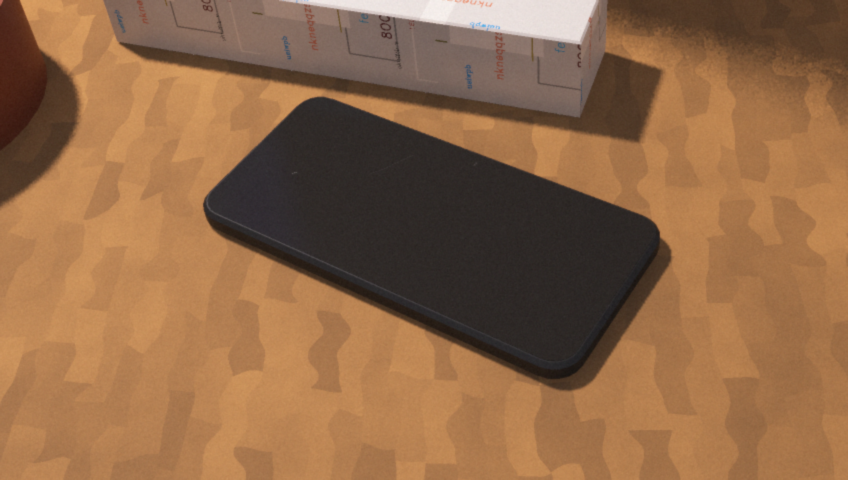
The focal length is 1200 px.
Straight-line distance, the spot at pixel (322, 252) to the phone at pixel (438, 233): 40 mm.
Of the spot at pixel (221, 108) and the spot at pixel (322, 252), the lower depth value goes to the spot at pixel (322, 252).
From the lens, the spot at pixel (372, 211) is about 414 mm away.
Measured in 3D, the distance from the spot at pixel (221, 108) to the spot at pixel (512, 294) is 155 mm.
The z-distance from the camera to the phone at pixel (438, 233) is 404 mm.
